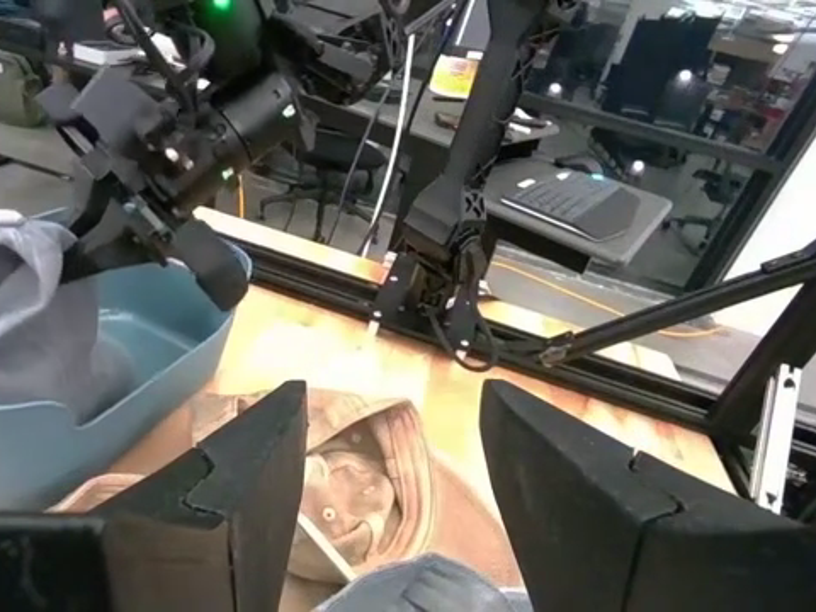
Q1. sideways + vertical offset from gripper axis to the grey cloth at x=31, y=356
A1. 0.196 metres to the left / 0.085 metres down

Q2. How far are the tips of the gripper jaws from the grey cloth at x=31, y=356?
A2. 0.298 metres

